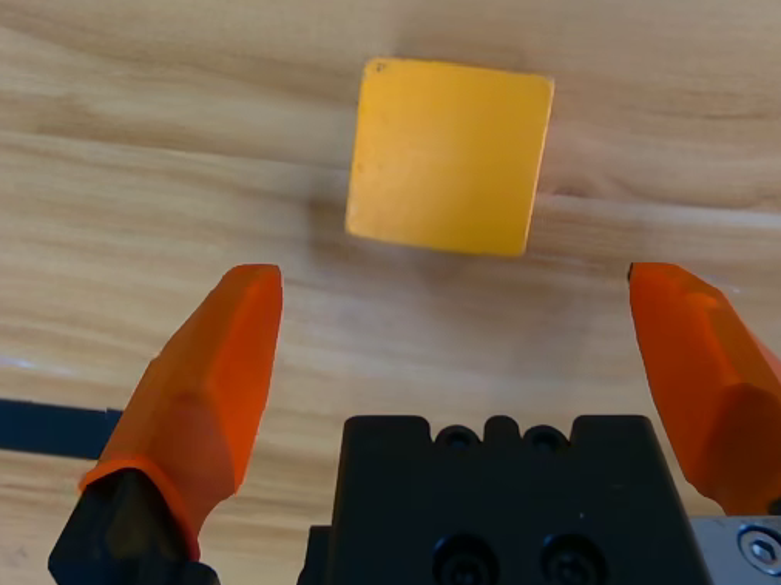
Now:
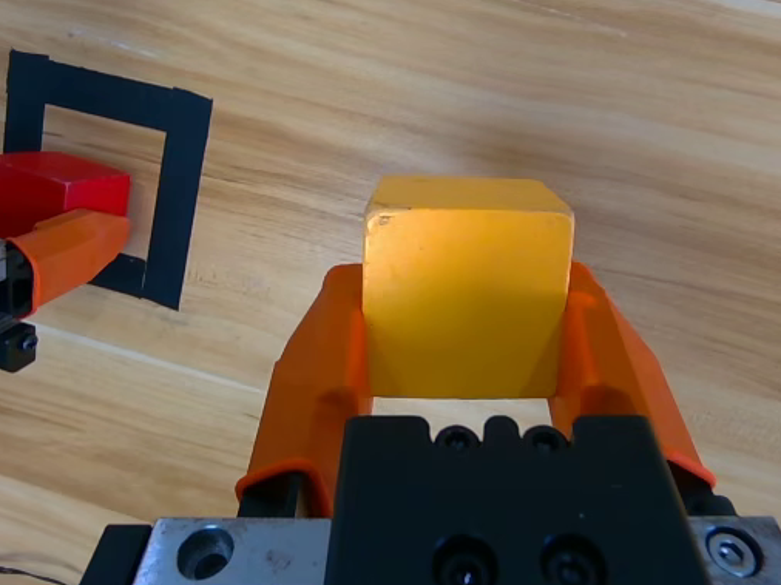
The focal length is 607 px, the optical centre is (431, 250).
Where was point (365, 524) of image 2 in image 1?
on the gripper
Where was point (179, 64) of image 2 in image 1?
[109, 380]
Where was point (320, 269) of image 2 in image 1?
out of view
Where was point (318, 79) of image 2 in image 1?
[308, 385]
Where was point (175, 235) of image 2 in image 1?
hidden
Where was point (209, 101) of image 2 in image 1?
hidden
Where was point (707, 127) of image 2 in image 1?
out of view
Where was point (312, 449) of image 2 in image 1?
on the gripper
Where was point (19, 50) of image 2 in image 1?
out of view
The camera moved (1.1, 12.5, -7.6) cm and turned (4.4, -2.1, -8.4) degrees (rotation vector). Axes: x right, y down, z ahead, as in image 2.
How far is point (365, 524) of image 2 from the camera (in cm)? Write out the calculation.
Same point in image 1: it moves with the camera, so can't triangulate
Depth by eye ≈ 6.8 cm
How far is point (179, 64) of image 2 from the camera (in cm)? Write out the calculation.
Same point in image 1: (109, 380)
Lens distortion: small
Without the rotation = (109, 380) rotated by (-4.4, 2.1, 8.4) degrees = (113, 379)
Disparity in y = 379 − 64 = 315 px
Pixels from centre = 379 − 250 = 129 px
Depth = (focal length × move down − pixels from centre × move ahead) / disparity = (607 × 12.5 − 129 × (-7.6)) / 315 = (7587.5 − (-980.4)) / 315 = 8567.9 / 315 = 27.2 cm
